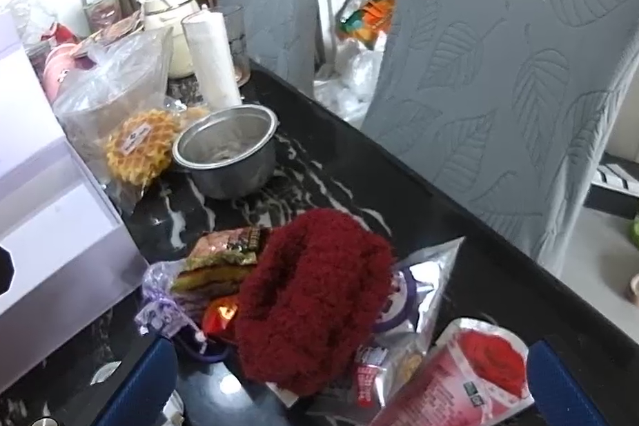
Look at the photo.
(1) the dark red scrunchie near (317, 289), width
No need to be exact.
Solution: 7 centimetres.
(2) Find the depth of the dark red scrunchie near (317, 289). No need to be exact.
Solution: 20 centimetres.
